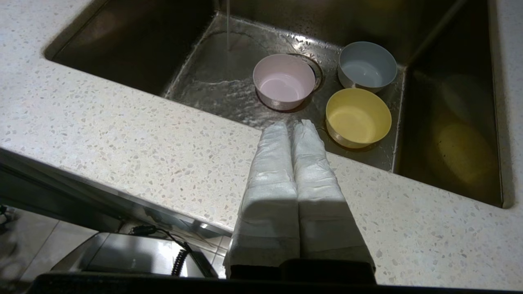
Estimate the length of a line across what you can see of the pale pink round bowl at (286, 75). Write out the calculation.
Actual size ≈ 12.5 cm
Edge pixels: (261, 101), (302, 60)
Apparent size = sqrt((302 - 261)^2 + (101 - 60)^2) = 58 px
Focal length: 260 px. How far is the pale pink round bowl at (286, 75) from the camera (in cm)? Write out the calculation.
Distance = focal length * actual size / apparent size = 260 * 12.5 / 58 = 56.0 cm
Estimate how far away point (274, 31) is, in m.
0.65
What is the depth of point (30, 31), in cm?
30.2
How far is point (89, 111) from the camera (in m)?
0.26
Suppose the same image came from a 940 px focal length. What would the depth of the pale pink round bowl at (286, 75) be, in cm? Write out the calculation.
Distance = focal length * actual size / apparent size = 940 * 12.5 / 58 = 202.6 cm
